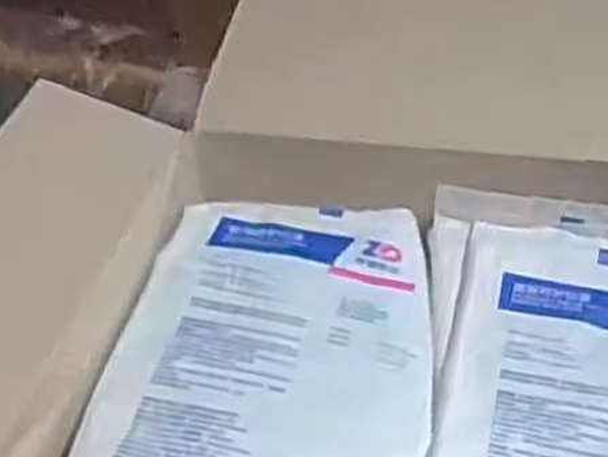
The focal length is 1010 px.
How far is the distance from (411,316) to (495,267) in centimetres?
5.1

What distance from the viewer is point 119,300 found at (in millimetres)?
425

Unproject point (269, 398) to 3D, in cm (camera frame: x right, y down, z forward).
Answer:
(-1.2, 6.5, 39.2)

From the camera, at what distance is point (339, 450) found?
0.38 metres

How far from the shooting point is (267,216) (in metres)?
0.48

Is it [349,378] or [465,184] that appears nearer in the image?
[349,378]

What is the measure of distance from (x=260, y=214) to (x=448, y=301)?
0.10 metres

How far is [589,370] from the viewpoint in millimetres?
413

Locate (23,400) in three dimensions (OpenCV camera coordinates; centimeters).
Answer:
(-10.0, 6.3, 38.3)

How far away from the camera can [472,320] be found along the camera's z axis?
43.3cm

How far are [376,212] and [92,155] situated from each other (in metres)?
0.13

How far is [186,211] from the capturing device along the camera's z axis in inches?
18.82

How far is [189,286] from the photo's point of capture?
433 millimetres

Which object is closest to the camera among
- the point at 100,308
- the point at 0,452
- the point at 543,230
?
the point at 0,452

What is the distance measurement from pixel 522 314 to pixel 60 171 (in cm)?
20.6

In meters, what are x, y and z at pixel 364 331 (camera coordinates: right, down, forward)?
(0.026, 0.043, 0.422)

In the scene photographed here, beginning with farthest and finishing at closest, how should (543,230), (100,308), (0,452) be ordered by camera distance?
(543,230) > (100,308) > (0,452)

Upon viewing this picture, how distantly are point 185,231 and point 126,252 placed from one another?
3.4 centimetres

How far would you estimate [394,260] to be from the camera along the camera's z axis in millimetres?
457

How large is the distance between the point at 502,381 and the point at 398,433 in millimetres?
52

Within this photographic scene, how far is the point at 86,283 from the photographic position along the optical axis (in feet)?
1.38

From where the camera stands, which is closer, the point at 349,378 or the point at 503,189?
the point at 349,378

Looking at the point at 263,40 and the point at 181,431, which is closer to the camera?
the point at 181,431
